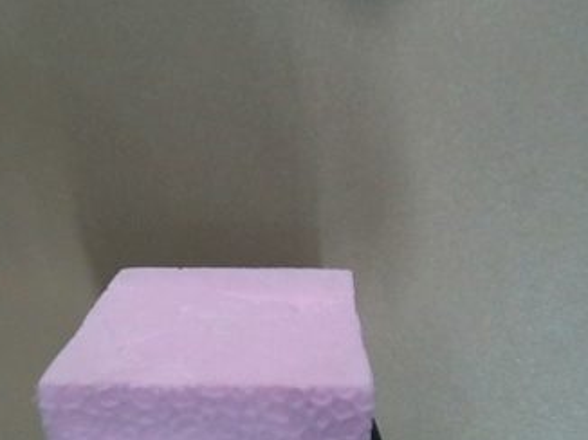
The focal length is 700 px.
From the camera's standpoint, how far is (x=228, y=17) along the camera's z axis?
0.207 m

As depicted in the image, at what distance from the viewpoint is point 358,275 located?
0.697ft

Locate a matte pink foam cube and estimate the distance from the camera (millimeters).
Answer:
(211, 437), 123 millimeters

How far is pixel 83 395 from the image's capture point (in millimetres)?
121

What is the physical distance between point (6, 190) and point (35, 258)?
0.024 m

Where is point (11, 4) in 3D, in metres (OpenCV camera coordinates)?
(-0.089, -0.068, 0.215)

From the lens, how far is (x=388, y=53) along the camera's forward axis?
202 millimetres

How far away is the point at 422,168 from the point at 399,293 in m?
0.038

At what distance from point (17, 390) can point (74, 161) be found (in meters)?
0.081

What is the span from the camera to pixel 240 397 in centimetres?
12.0

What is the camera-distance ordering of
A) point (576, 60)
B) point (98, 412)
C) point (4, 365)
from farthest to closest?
point (4, 365) → point (576, 60) → point (98, 412)

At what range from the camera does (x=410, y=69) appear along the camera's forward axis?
0.662ft

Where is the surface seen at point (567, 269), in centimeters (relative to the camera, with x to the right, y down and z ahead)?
(7.8, 1.4, 20.4)

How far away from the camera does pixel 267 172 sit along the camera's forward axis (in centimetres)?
21.2

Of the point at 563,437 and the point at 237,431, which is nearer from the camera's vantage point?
the point at 237,431

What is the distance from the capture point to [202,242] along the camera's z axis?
0.217m

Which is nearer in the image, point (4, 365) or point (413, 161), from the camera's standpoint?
point (413, 161)

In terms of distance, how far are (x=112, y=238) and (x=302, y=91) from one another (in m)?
0.076
